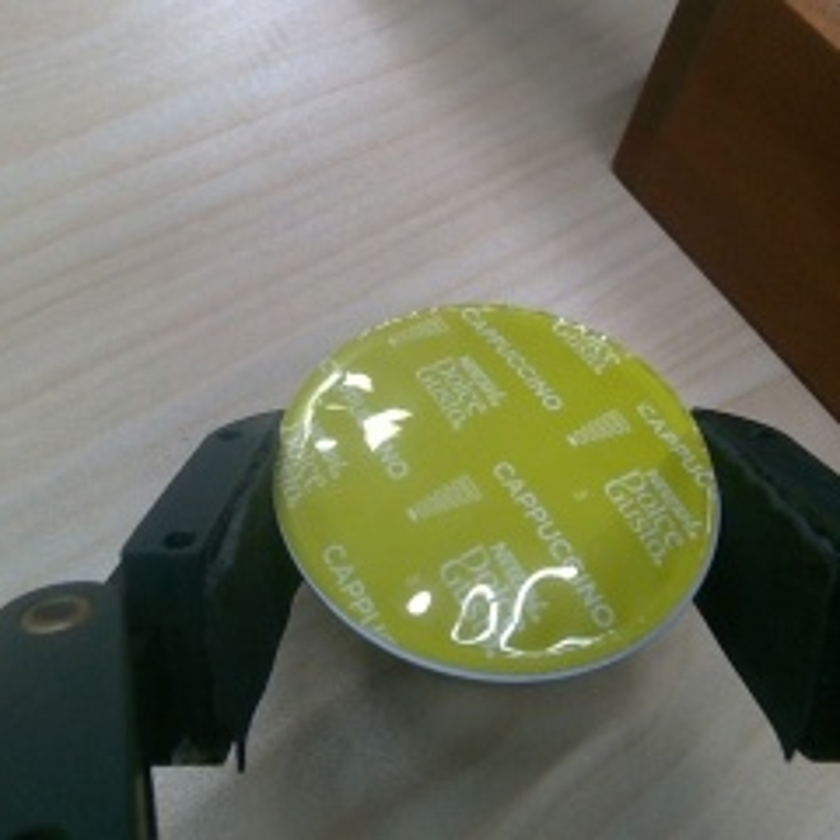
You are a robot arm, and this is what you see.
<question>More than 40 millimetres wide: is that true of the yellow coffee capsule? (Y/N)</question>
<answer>Y.</answer>
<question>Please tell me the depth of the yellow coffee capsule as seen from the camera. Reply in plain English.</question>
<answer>The camera is 85 millimetres from the yellow coffee capsule.</answer>
